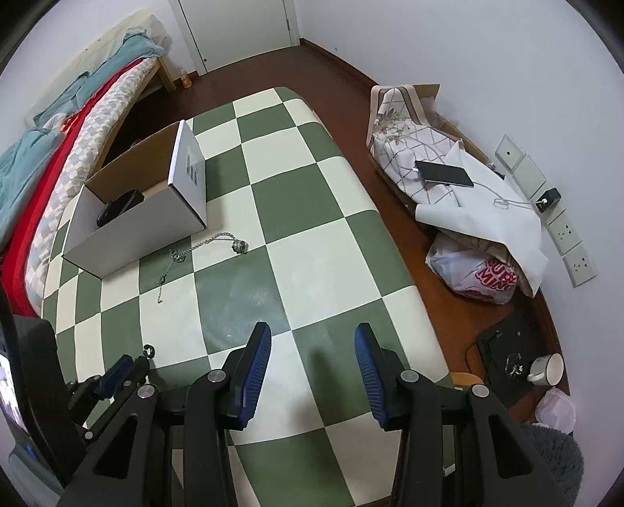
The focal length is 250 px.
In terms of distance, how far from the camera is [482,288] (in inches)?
19.00

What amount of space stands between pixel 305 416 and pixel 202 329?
114mm

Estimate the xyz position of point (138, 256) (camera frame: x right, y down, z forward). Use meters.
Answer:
(-0.200, 0.001, 0.232)

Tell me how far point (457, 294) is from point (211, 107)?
158.4cm

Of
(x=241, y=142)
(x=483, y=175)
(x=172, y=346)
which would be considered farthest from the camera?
(x=483, y=175)

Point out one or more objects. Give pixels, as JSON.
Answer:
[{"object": "mug", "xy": [547, 370]}, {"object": "ring", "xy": [149, 350]}]

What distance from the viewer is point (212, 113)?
1.161ft

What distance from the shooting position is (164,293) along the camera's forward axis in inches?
8.38

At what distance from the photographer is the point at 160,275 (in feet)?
0.729

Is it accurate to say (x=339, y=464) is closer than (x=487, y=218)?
Yes

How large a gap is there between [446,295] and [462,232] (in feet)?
0.797

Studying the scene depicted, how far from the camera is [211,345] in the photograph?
18.6 centimetres

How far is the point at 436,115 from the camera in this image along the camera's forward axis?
0.650 m

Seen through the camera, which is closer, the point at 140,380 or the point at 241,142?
the point at 140,380

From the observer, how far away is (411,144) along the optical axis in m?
0.597

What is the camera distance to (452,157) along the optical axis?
57.2 cm

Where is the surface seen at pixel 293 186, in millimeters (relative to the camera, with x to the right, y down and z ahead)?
(-19, -70, 249)

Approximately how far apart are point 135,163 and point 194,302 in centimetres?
21.0
